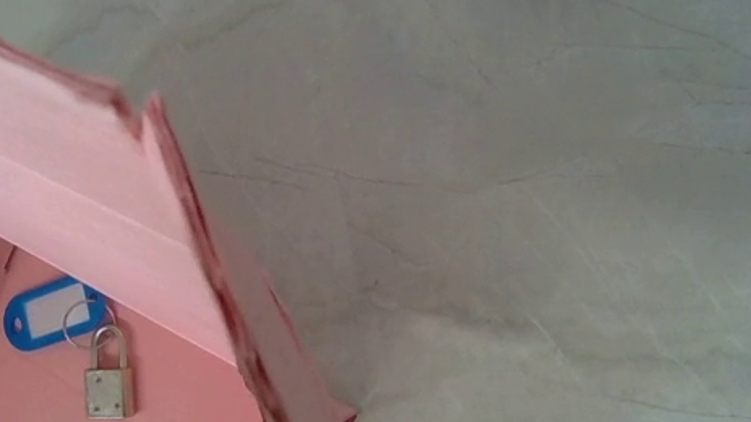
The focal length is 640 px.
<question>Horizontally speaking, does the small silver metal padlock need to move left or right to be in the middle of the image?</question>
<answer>Right.</answer>
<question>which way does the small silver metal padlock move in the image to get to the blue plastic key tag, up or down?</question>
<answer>Up.</answer>
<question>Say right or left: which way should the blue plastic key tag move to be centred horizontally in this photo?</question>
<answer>Right.</answer>
